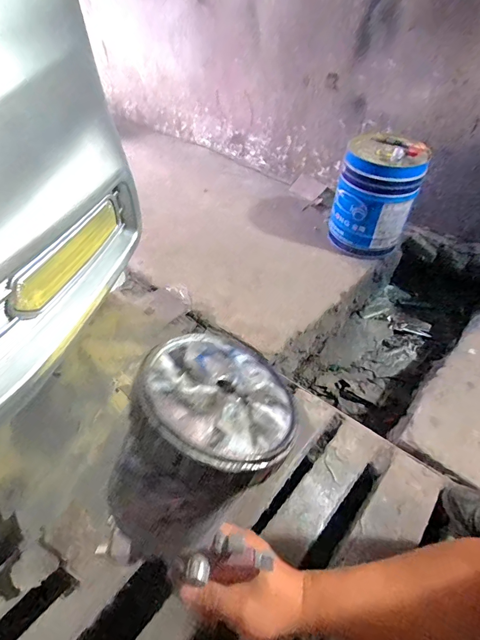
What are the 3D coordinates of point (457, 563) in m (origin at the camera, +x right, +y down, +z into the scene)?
(0.193, 0.216, 0.326)

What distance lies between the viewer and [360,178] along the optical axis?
122.1cm

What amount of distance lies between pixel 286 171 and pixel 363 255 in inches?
32.10

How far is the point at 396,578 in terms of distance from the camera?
329mm

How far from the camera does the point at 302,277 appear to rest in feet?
4.113

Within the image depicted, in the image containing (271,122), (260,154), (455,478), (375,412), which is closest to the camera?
(455,478)

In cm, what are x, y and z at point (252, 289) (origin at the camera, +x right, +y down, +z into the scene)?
(4.0, -10.2, 122.7)

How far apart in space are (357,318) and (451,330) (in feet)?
1.251

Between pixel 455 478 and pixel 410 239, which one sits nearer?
pixel 455 478

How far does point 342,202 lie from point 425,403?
29.79 inches

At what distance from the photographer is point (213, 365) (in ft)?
0.733

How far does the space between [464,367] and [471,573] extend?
0.820 metres

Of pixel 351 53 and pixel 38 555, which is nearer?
pixel 38 555

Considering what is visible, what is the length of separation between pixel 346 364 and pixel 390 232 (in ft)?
1.662

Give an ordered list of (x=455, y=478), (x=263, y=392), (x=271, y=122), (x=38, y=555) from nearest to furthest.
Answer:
(x=263, y=392) < (x=38, y=555) < (x=455, y=478) < (x=271, y=122)

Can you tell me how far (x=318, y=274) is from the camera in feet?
4.196

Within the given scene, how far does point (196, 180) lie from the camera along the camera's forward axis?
1.716 meters

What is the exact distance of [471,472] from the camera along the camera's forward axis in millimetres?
788

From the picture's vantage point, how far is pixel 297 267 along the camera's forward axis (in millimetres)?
1265

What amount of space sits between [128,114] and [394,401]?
242.1 centimetres

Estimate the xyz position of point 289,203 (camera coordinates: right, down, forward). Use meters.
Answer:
(0.223, -0.526, 1.657)

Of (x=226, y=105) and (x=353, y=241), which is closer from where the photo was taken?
(x=353, y=241)

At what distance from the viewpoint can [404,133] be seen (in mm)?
1496
